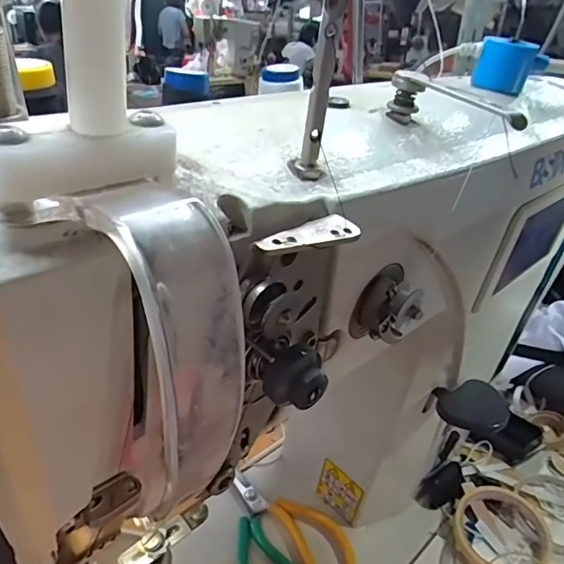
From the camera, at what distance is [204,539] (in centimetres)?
47.8

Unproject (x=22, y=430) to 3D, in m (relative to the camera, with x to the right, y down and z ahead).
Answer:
(-0.068, 0.039, 0.130)

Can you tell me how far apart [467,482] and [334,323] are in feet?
1.400

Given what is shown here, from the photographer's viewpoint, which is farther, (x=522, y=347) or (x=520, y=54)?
(x=522, y=347)

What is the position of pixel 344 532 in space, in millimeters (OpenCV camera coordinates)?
(62, 248, 501)

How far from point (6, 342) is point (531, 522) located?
0.564m

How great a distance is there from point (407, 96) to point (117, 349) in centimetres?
19.0

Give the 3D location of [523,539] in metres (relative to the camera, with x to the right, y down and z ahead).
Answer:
(0.245, 0.262, 0.518)

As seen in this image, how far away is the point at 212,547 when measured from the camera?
472 mm

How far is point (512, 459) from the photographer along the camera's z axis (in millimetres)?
588

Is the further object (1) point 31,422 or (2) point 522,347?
(2) point 522,347

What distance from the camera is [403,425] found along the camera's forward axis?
438 millimetres

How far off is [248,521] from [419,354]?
249 mm

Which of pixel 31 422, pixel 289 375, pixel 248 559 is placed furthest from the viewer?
pixel 248 559

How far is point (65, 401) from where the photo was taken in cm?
13.7

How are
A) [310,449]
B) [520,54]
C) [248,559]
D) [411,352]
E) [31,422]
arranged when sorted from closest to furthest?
[31,422] < [520,54] < [411,352] < [248,559] < [310,449]

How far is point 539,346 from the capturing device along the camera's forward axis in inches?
26.67

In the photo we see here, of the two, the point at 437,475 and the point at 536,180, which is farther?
the point at 437,475

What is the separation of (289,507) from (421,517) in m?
0.144

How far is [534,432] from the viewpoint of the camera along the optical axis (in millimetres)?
598

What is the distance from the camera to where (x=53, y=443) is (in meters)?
0.140

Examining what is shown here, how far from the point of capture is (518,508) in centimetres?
52.7

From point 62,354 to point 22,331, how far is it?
0.047 ft
